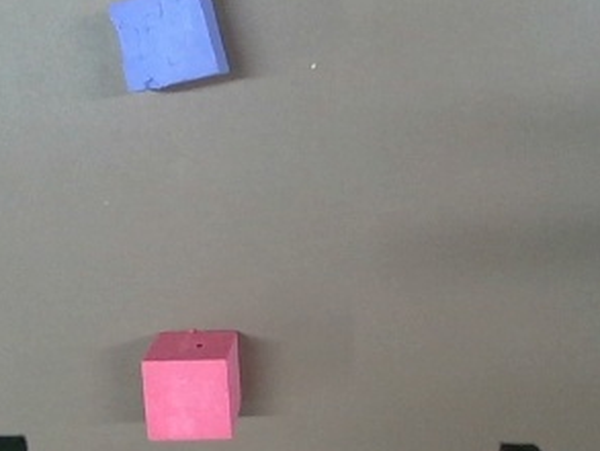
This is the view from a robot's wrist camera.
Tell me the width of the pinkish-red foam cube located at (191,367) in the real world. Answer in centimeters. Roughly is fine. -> roughly 7cm
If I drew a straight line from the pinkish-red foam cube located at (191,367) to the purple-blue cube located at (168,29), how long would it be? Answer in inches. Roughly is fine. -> Roughly 9in in a straight line.
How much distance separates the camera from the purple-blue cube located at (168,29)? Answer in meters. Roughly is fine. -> The purple-blue cube located at (168,29) sits about 0.51m away.
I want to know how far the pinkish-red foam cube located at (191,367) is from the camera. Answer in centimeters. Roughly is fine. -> 55cm, roughly.
